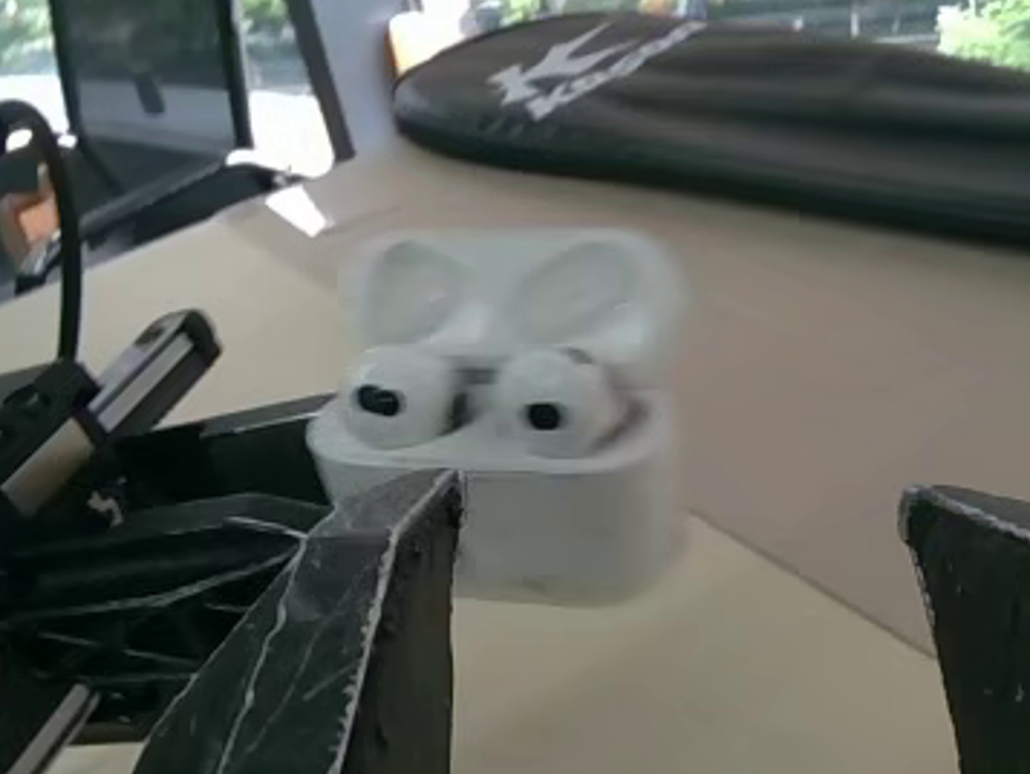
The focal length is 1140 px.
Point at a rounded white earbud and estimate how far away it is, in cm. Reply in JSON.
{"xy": [399, 402], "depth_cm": 16.0}
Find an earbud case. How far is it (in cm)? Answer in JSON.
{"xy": [572, 532], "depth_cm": 15.4}
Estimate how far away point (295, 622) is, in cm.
7.2
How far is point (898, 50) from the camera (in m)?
0.570
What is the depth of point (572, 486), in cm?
15.1
